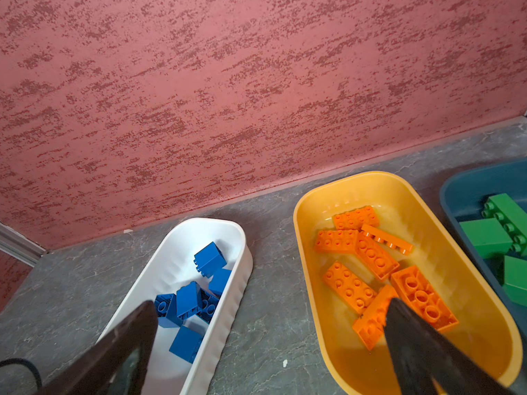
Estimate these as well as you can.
Does the green brick at column 490, row 240 miss out on being the more distant of it and the blue brick at column 208, row 259 from the lens?

yes

Answer false or true: the blue brick at column 208, row 259 is to the right of the green brick at column 490, row 240.

false

Would the lens need a shorter focus distance for the green brick at column 490, row 240 than for the blue brick at column 208, row 259?

yes

Which is horizontally closer to the image's left edge, the green brick at column 490, row 240 or the blue brick at column 208, row 259?

the blue brick

